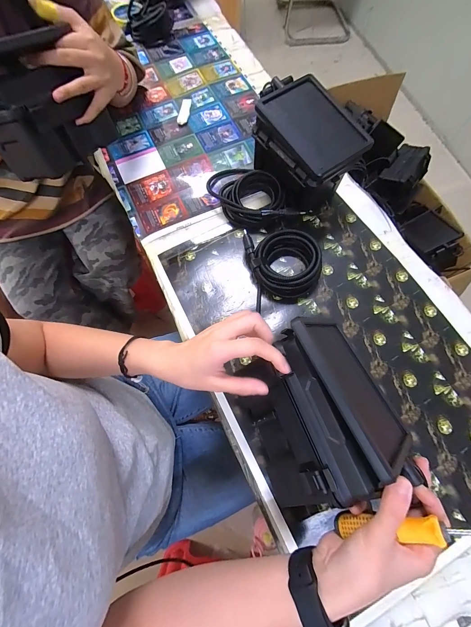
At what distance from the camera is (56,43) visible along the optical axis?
34.0 cm

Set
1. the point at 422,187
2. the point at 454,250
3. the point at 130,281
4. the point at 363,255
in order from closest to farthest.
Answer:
the point at 363,255 → the point at 130,281 → the point at 454,250 → the point at 422,187

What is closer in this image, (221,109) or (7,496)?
(7,496)

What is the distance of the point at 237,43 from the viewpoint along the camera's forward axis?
0.673 meters

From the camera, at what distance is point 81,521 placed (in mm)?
206

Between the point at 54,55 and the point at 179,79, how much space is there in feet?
1.241

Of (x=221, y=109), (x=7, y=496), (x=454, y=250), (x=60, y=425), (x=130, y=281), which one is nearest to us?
(x=7, y=496)

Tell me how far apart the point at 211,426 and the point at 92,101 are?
61.6 centimetres

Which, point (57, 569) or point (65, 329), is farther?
point (65, 329)

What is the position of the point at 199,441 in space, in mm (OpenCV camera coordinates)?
(-75, 266, 541)

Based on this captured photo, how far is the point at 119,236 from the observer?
674 mm

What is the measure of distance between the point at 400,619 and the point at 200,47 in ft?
3.693

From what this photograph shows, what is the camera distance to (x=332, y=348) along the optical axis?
30.3cm

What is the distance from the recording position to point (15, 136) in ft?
1.121

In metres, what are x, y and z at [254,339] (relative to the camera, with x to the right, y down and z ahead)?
(0.019, 0.027, 0.269)

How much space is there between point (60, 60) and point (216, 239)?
0.315 m

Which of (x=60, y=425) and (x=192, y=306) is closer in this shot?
(x=60, y=425)

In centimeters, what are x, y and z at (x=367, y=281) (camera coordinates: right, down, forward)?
(23.1, -5.6, 45.8)

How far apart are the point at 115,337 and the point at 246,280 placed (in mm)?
234

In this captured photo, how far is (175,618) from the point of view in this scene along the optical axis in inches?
9.96

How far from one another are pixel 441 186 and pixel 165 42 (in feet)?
5.544

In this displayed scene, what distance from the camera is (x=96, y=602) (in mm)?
197

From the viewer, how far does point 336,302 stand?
1.473 feet
